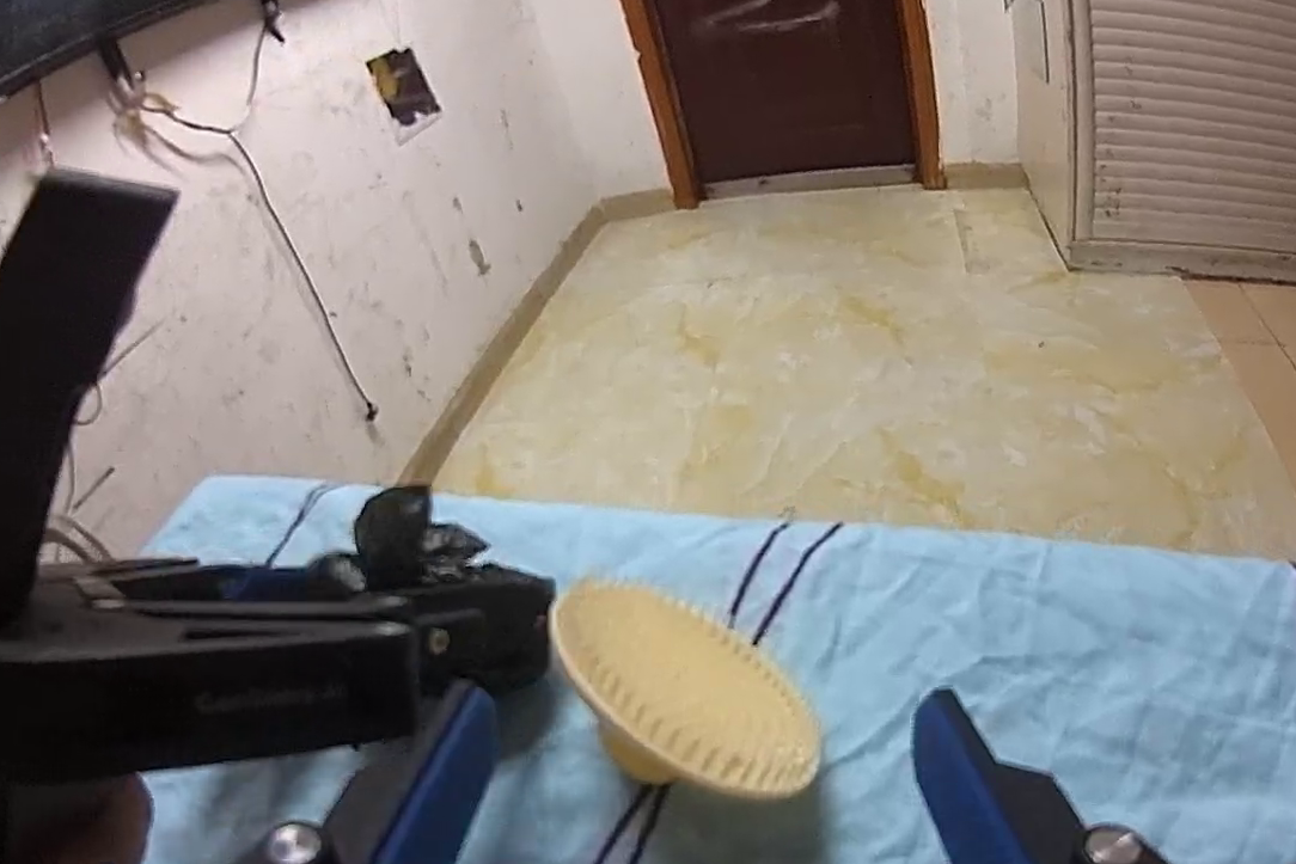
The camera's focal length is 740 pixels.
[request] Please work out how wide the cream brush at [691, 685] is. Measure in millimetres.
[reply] Looks like 45 mm.
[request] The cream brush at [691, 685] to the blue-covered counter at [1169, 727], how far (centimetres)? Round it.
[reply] 12 cm
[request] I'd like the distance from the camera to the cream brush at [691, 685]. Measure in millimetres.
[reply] The camera is 164 mm from the cream brush at [691, 685].
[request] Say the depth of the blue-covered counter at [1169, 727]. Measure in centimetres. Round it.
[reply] That's 15 cm.
